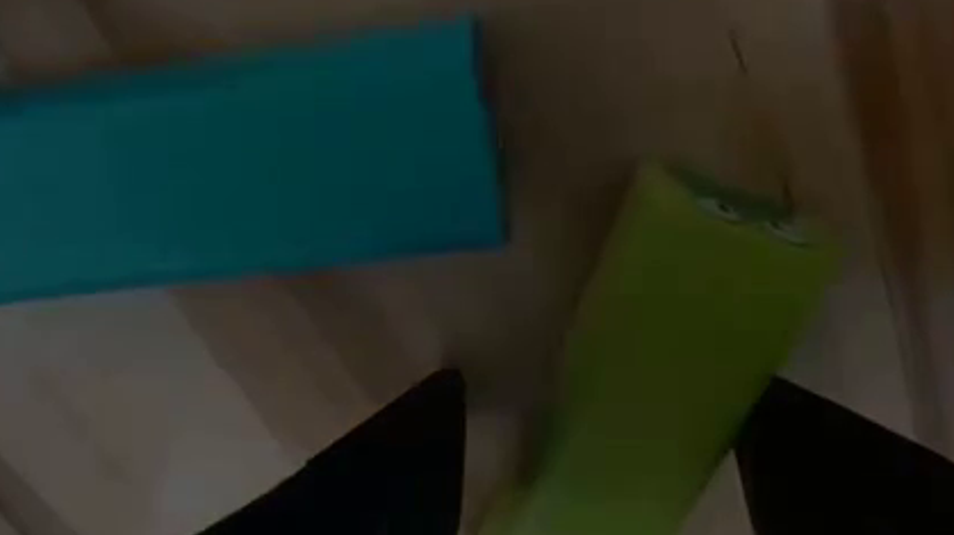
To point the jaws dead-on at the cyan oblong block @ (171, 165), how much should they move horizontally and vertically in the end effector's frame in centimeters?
4.4 centimetres to the left and 4.1 centimetres up, roughly.
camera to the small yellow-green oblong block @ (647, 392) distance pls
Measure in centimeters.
Roughly 8.7 centimetres.
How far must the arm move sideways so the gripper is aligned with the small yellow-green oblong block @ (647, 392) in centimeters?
Looks like 0.3 centimetres to the right.
